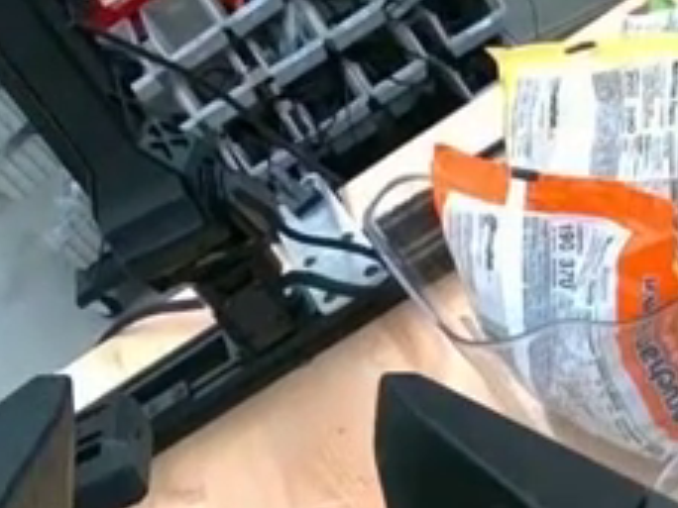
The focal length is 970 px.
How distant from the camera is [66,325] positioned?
281.0cm

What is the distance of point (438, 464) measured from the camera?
0.093 m

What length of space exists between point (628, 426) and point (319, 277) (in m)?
0.262

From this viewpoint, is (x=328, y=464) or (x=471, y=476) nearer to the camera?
(x=471, y=476)

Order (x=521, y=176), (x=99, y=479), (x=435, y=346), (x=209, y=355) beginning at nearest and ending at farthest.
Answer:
1. (x=99, y=479)
2. (x=521, y=176)
3. (x=435, y=346)
4. (x=209, y=355)

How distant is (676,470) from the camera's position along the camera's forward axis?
17.11 inches

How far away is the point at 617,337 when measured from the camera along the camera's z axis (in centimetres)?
38.9

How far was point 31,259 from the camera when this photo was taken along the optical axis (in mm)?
3431

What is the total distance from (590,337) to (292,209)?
38.3cm

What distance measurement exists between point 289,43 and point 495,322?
186.9cm

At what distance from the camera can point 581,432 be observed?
47.3 cm

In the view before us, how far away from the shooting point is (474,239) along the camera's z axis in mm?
426

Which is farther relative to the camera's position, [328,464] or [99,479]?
[328,464]

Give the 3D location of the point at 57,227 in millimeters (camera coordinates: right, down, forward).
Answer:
(-873, -83, 2895)

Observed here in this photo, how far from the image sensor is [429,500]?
0.309ft

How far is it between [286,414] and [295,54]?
5.608 feet

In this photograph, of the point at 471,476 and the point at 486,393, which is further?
the point at 486,393

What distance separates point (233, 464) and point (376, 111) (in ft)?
5.960

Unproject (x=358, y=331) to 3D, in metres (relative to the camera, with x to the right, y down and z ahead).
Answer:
(0.009, 0.049, 0.631)

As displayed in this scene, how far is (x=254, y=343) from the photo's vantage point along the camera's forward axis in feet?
2.050

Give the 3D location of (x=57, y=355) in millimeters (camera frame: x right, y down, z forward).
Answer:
(-803, 292, 2666)

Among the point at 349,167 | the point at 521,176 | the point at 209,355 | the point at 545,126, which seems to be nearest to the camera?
the point at 521,176

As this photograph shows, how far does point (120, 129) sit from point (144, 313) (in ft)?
0.928
